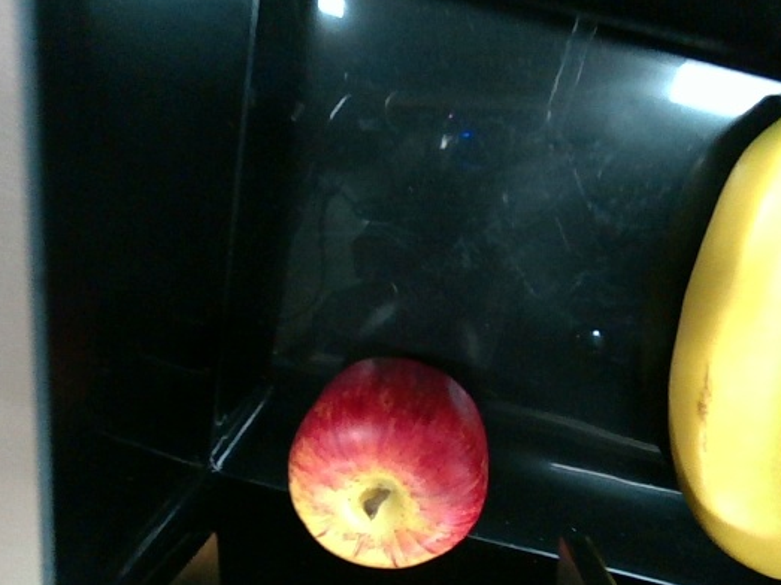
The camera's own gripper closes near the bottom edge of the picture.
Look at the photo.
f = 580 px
Input: Given the gripper's current pointing direction, how far ahead of the fingertips is the red apple (millimetres)? Number only.
Output: 26
Input: Which way is the banana, left or right of the gripper jaws?
Output: right
Input: From this vantage point, how far off is the box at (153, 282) (millimetres)? Number only.
Output: 182
Input: distance camera the banana
(in millimetres) Number only.
Output: 185
Input: With a tolerance of 12 mm, is the gripper pointed at the red apple?
Output: no
Input: For the fingers to point straight at the box, how much horizontal and vertical travel is needed (millimetres)? Number only. Positive means right and up.
Output: -75, 81
